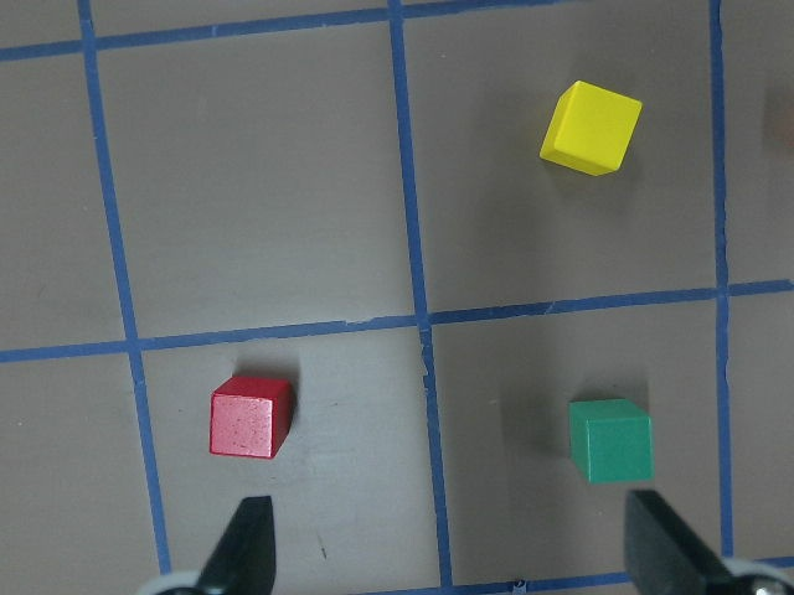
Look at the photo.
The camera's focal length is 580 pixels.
Q: To close the gap between the red block at (252, 408) and the green block at (611, 430) by moving only the green block at (611, 430), which way should the arm slide it in the image, right or left?
A: Left
Q: To tow the green block at (611, 430) over to the red block at (252, 408), which way should the robot drag it, right or left?
A: Left
